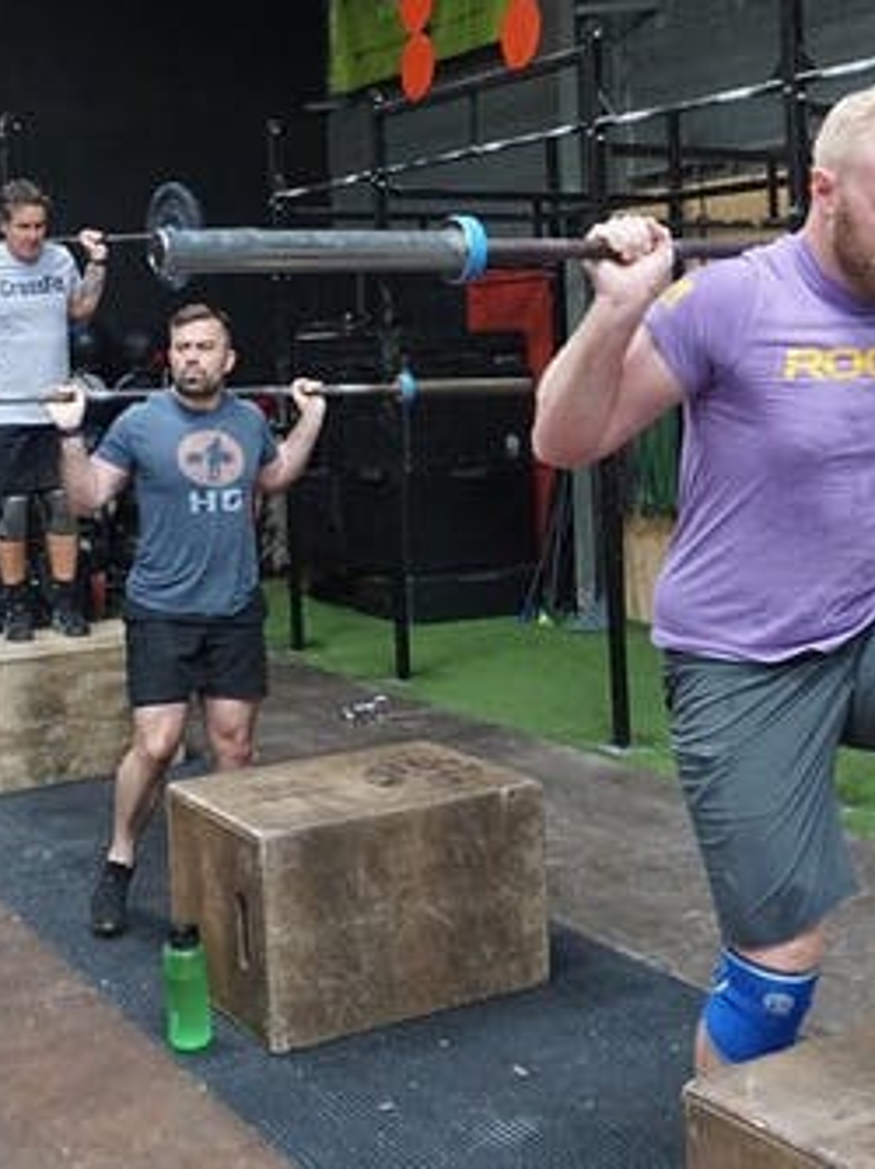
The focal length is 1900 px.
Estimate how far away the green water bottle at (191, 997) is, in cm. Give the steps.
Edge pixels: (185, 924), (191, 1053)
Physical span: about 21.9 cm
Span in the image = sqrt((191 - 185)^2 + (1053 - 924)^2) = 129 px
Depth = focal length * physical span / span in the image = 1900 * 21.9 / 129 = 322.6 cm
